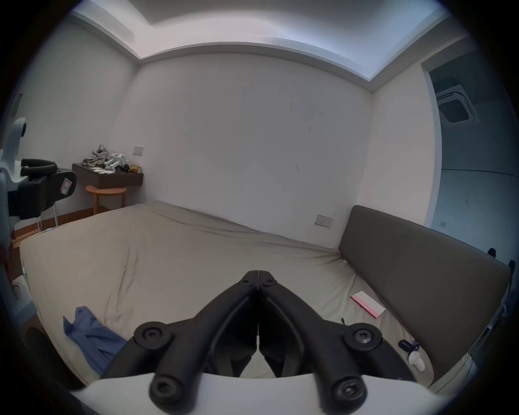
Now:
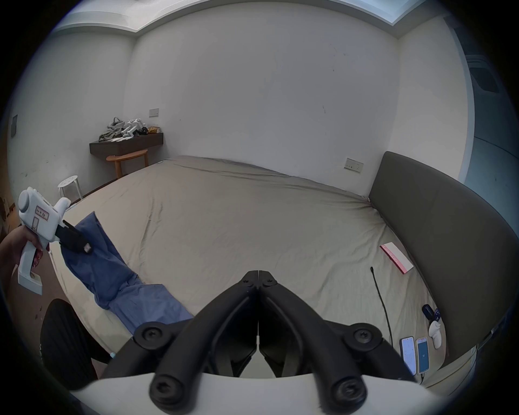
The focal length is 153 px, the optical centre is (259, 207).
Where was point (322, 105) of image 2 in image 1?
[295, 165]
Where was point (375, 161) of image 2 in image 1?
[343, 215]
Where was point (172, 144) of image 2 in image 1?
[150, 187]
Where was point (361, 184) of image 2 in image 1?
[330, 237]
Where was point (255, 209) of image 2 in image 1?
[228, 268]
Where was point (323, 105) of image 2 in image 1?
[297, 165]
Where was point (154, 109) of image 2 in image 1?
[139, 147]
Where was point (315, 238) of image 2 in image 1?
hidden
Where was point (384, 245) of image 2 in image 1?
[355, 295]
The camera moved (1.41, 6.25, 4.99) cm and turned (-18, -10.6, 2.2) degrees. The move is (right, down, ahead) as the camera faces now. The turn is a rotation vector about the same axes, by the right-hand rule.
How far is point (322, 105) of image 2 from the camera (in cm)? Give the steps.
Same point in image 1: (295, 165)
Lens distortion: too large to triangulate
Estimated depth ≈ 101.6 cm
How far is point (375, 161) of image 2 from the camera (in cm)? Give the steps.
Same point in image 1: (343, 215)
Lens distortion: too large to triangulate
Estimated depth ≈ 110.8 cm
